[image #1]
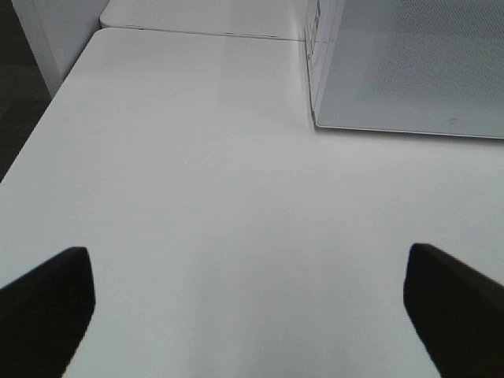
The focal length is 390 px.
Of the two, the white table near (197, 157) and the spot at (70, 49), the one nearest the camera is the white table near (197, 157).
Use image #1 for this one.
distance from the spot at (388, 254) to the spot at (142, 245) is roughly 242 mm
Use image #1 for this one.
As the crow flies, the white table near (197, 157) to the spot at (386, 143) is 239 mm.
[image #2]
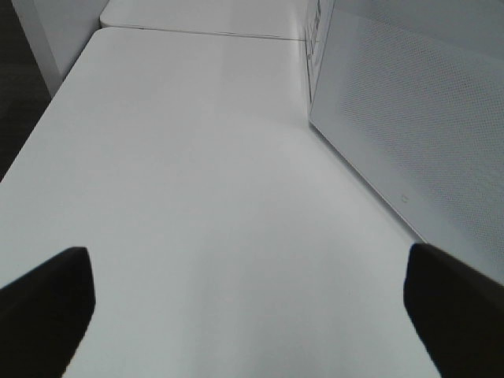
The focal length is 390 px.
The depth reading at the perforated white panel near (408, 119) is 359 mm.
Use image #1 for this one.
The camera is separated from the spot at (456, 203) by 430 mm.
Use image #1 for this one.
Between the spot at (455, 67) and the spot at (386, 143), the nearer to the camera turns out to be the spot at (455, 67).
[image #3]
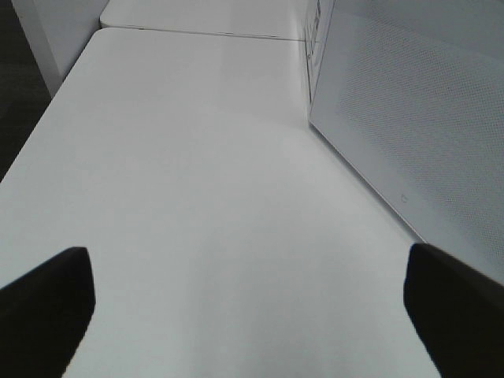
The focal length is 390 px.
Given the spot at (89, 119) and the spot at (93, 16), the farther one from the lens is the spot at (93, 16).
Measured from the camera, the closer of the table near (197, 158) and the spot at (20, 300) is the spot at (20, 300).
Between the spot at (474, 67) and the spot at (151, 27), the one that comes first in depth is the spot at (474, 67).
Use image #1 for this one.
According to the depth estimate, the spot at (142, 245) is 377 mm from the camera.
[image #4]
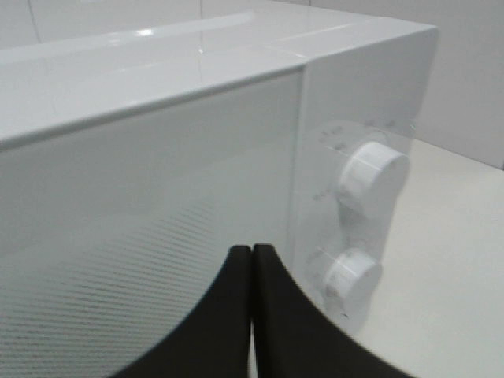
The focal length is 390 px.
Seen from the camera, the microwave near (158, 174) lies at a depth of 148 mm.
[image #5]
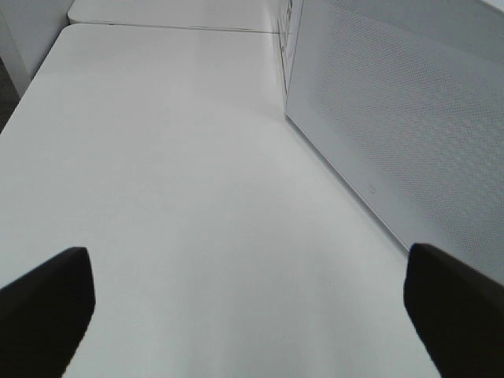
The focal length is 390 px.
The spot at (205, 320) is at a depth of 359 mm.
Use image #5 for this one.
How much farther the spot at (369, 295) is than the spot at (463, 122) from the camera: 80 mm.
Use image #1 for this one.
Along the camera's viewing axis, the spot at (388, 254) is 386 mm out.
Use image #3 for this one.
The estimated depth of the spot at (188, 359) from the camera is 308 mm.
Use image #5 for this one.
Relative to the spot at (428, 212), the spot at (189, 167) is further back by 120 mm.
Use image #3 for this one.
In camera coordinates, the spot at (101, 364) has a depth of 303 mm.
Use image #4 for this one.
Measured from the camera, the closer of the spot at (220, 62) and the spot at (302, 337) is the spot at (302, 337).
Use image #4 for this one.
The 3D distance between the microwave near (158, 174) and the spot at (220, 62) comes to 60 mm.
